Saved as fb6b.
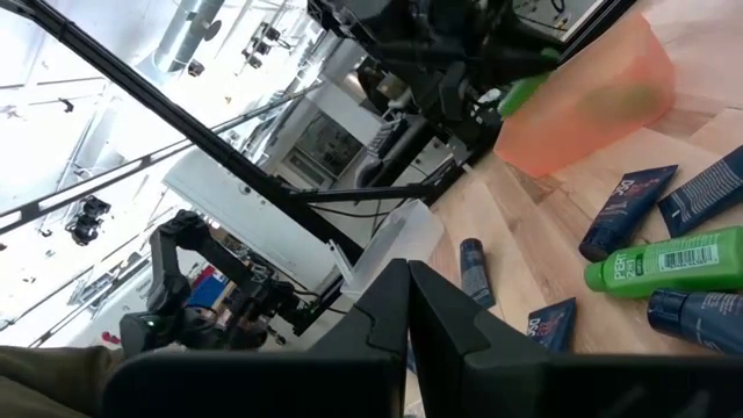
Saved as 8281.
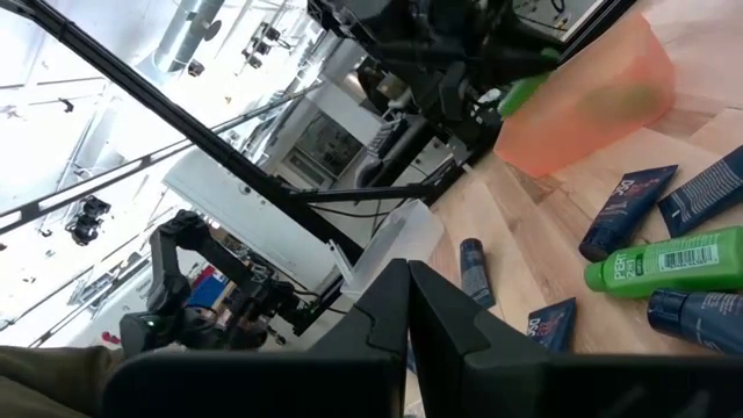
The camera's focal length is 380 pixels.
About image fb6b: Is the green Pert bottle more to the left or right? Right
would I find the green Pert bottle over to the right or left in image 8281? Right
